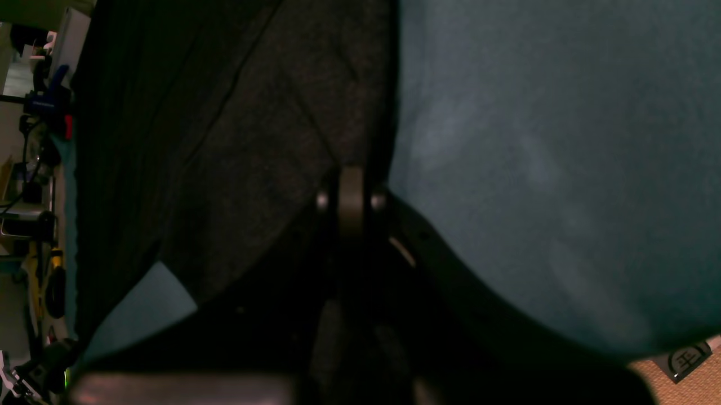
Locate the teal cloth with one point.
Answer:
(535, 140)

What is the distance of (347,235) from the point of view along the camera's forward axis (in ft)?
0.310

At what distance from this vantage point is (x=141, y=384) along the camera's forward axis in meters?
0.037

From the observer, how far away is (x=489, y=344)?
50mm
